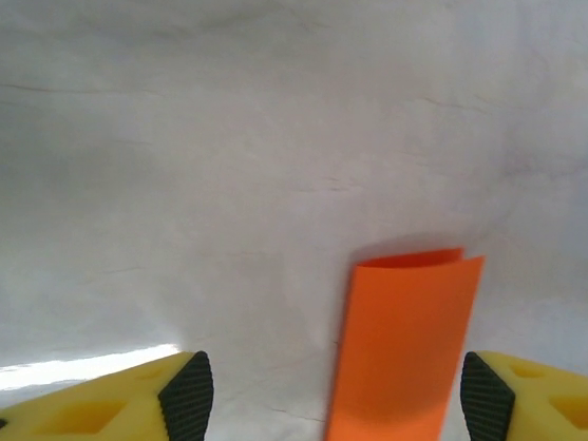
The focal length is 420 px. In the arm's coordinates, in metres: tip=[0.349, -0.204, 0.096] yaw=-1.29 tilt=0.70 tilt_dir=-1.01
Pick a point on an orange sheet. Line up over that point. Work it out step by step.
Orange sheet: at (409, 302)
Spot straight below the gripper: (198, 269)
Error right in the image: about 0.108 m
Error up in the image: about -0.046 m
Image right, in the arm's axes = (cos(yaw), sin(yaw)) = (cos(-1.29), sin(-1.29)) = (0.277, -0.961)
Image up, in the arm's axes = (-sin(yaw), cos(yaw)) = (0.961, 0.277)
Move = error right * image right + error up * image up = 0.108 * (0.277, -0.961) + (-0.046) * (0.961, 0.277) = (-0.014, -0.117) m
New position = tip + move = (0.349, -0.204) + (-0.014, -0.117) = (0.335, -0.321) m
Length of the move = sqrt((-0.014)^2 + (-0.117)^2) = 0.118 m
Lined up before moving (within 0.02 m)? 0.118 >= 0.02, so no
